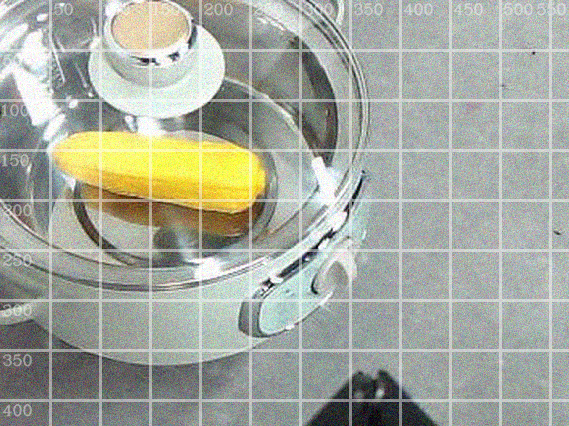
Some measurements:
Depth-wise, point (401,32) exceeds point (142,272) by 10 inches.
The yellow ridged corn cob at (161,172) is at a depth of 18 inches.
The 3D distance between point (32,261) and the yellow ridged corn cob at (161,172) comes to 4 inches.
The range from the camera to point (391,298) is 21 inches.
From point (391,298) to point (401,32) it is 10 inches.
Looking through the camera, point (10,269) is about 16 inches away.
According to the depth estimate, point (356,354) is 20 inches from the camera.
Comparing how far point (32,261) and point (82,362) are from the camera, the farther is point (82,362).
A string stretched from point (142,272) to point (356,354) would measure 7 inches.
